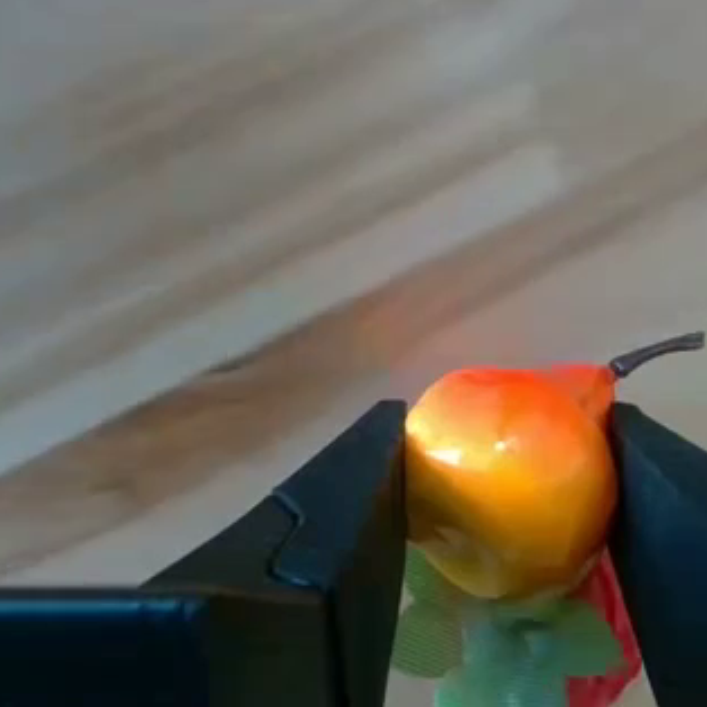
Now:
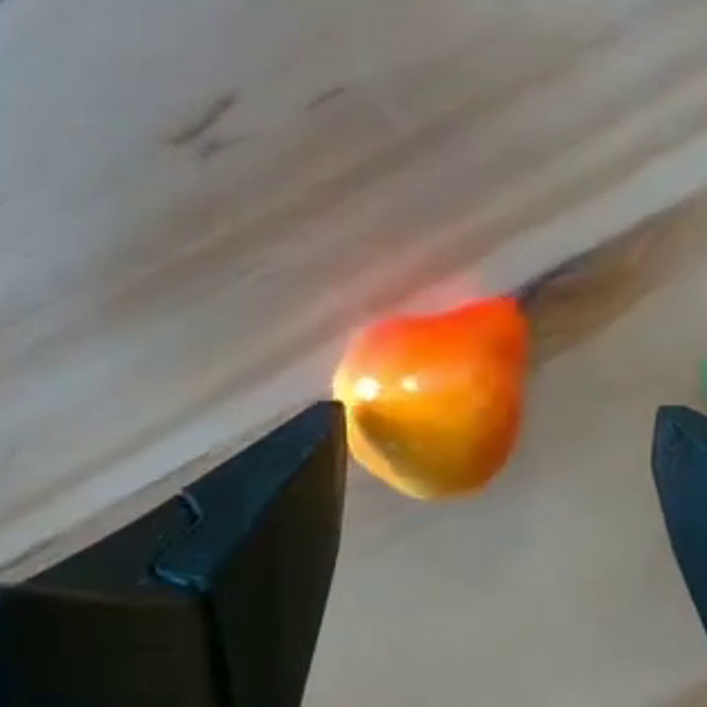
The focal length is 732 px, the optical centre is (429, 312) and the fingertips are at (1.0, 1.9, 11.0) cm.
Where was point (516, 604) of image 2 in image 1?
out of view
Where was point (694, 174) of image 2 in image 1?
[380, 261]
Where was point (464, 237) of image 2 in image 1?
[84, 332]
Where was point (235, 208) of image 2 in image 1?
out of view
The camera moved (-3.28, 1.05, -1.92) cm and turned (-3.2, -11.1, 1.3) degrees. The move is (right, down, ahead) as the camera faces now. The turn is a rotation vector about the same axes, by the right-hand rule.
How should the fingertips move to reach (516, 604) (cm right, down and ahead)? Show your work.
In image 1: out of view, so can't triangulate
Depth by eye: about 14.9 cm
Right of the camera = (x - centre x) * depth / focal length = (516 - 429) * 14.9 / 732 = 1.8 cm
Down from the camera = (y - centre y) * depth / focal length = (604 - 312) * 14.9 / 732 = 5.9 cm
From the fingertips = (right, down, depth) - fingertips = (1.8, 5.9, 14.9) - (1.0, 1.9, 11.0) = (0.8, 4.0, 3.9) cm
Between the fingers? no
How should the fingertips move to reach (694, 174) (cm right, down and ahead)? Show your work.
In image 1: (380, 261)
Lens distortion: small
Corrected for the turn = (380, 261) rotated by (3.2, 11.1, -1.3) degrees = (521, 219)
Disparity in x = 521 - 694 = -173 px
Pixels from centre = 521 - 429 = 92 px
Depth = (focal length * move right - pixels from centre * move ahead) / disparity = (732 * (-3.28) - 92 * (-1.92)) / (-173) = (-2400.96 - (-176.64)) / (-173) = -2224.32 / (-173) = 12.9 cm
Right of the camera = (x - centre x) * depth / focal length = (694 - 429) * 12.9 / 732 = 4.7 cm
Down from the camera = (y - centre y) * depth / focal length = (174 - 312) * 12.9 / 732 = -2.4 cm
From the fingertips = (right, down, depth) - fingertips = (4.7, -2.4, 12.9) - (1.0, 1.9, 11.0) = (3.7, -4.3, 1.9) cm
Between the fingers? no
